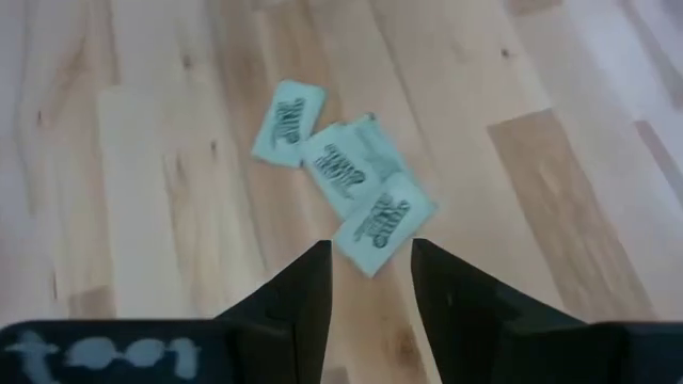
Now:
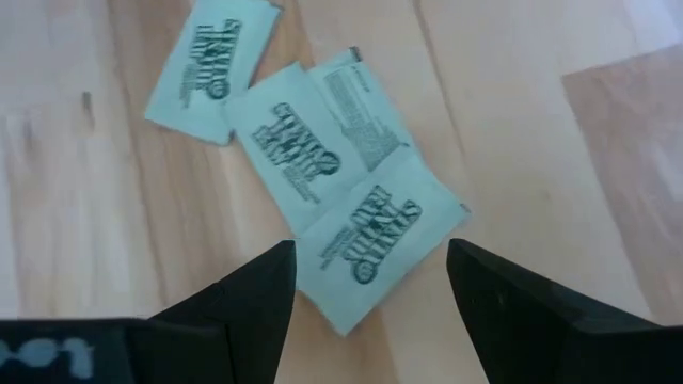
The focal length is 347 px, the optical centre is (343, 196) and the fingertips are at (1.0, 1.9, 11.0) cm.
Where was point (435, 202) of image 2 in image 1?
[418, 201]
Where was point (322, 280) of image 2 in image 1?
[356, 247]
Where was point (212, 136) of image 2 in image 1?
[290, 163]
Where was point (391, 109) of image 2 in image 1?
[392, 147]
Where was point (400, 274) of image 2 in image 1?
[400, 242]
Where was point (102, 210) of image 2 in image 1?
[225, 207]
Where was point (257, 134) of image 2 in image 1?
[317, 162]
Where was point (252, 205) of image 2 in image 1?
[314, 202]
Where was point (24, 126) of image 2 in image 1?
[176, 160]
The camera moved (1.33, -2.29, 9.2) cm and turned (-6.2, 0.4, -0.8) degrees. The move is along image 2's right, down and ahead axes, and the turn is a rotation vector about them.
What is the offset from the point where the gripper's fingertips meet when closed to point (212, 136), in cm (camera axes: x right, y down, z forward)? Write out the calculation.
Match in image 1: (290, 163)
Lens distortion: small
Without the rotation = (290, 163) rotated by (6.2, -0.4, 0.8) degrees = (287, 124)
Disparity in x = 287 - 212 = 75 px
Pixels from centre = 287 - 343 = -56 px
Depth = (focal length * move right - pixels from centre * move ahead) / disparity = (347 * 1.33 - (-56) * 9.2) / 75 = (461.51 - (-515.2)) / 75 = 976.71 / 75 = 13.0 cm
Right of the camera = (x - centre x) * depth / focal length = (212 - 343) * 13.0 / 347 = -4.9 cm
Down from the camera = (y - centre y) * depth / focal length = (136 - 196) * 13.0 / 347 = -2.2 cm
Offset = (right, down, depth) - fingertips = (-4.9, -2.2, 13.0) - (1.0, 1.9, 11.0) = (-5.9, -4.1, 2.0) cm
Between the fingers? no
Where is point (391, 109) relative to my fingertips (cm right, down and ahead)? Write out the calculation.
Match in image 1: (392, 147)
Lens distortion: small
Without the rotation = (392, 147) rotated by (6.2, -0.4, 0.8) degrees = (392, 109)
Disparity in x = 392 - 391 = 1 px, too small to triangulate
Depth: about 12.6 cm
Right of the camera = (x - centre x) * depth / focal length = (391 - 343) * 12.6 / 347 = 1.7 cm
Down from the camera = (y - centre y) * depth / focal length = (109 - 196) * 12.6 / 347 = -3.2 cm
Offset = (right, down, depth) - fingertips = (1.7, -3.2, 12.6) - (1.0, 1.9, 11.0) = (0.7, -5.1, 1.6) cm
Between the fingers? no
